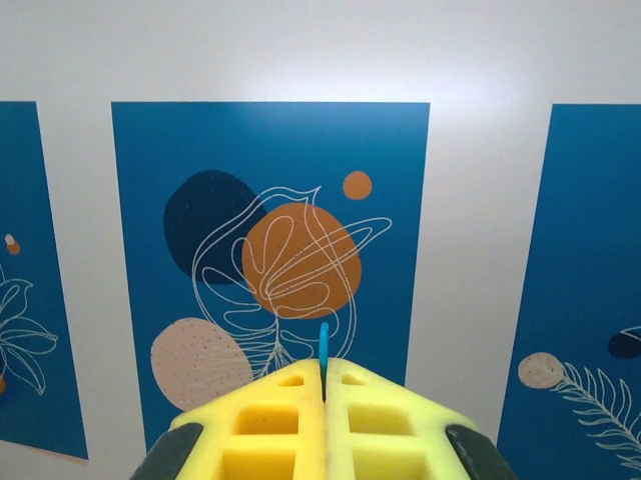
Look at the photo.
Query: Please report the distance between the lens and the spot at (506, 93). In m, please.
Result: 0.413 m
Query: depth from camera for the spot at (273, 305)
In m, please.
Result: 0.539 m
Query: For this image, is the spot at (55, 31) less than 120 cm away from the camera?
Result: yes
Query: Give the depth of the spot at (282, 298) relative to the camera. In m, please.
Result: 0.533 m
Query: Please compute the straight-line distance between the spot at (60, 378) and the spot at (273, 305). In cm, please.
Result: 43.2 cm
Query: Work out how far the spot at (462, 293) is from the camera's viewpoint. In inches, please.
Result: 18.7 in
